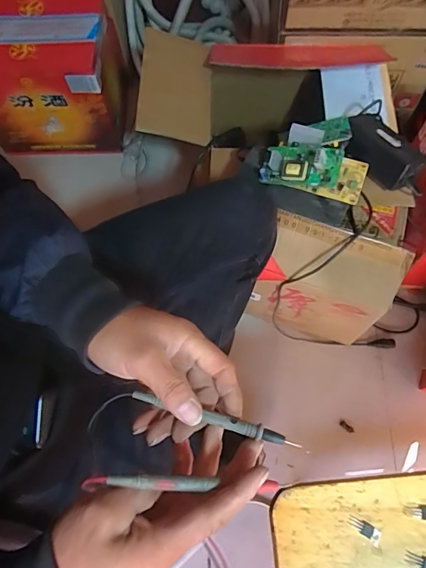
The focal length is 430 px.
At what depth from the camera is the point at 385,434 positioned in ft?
2.84

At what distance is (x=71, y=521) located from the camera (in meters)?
0.30

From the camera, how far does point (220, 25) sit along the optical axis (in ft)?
4.13

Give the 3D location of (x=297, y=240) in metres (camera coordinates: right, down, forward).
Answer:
(0.141, -0.072, 0.702)

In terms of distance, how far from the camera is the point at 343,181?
688 millimetres

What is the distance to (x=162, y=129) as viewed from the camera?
0.82 meters

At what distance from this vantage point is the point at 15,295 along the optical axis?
1.164 feet

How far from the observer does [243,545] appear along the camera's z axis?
853mm

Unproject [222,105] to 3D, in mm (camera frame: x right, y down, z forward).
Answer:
(26, -461, 1110)

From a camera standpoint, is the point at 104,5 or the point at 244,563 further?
the point at 104,5

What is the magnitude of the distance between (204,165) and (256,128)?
32.0cm

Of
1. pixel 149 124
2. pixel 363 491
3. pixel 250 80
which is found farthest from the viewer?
pixel 250 80

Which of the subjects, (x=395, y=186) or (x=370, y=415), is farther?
(x=370, y=415)

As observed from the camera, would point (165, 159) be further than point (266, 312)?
Yes

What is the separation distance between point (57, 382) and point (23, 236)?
0.513ft

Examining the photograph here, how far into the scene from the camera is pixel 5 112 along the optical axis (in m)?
1.04

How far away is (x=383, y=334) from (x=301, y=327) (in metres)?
0.19

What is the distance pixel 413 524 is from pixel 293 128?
22.14 inches

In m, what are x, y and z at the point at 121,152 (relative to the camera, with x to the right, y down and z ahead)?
(-0.249, -0.359, 1.184)

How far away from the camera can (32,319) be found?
38.2cm

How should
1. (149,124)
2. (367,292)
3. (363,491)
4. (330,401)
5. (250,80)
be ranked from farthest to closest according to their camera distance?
(250,80)
(330,401)
(149,124)
(367,292)
(363,491)

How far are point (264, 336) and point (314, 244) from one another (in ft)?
1.20

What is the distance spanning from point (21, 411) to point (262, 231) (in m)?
0.38
